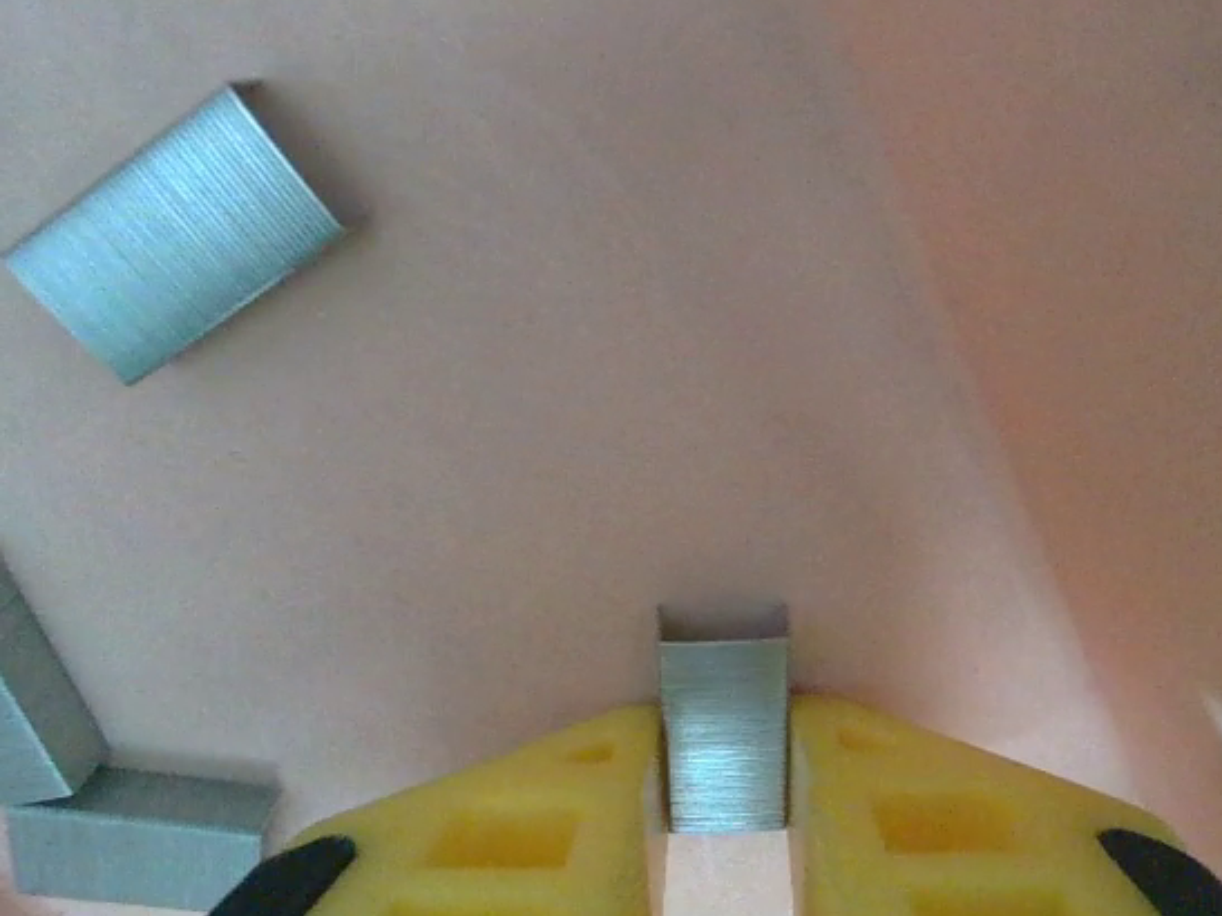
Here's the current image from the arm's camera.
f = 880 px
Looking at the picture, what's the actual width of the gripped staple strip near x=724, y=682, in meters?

0.013 meters

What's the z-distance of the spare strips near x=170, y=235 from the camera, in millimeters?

63 millimeters

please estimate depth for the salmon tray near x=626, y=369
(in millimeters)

74 millimeters

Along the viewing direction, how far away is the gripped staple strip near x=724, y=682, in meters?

0.084 meters

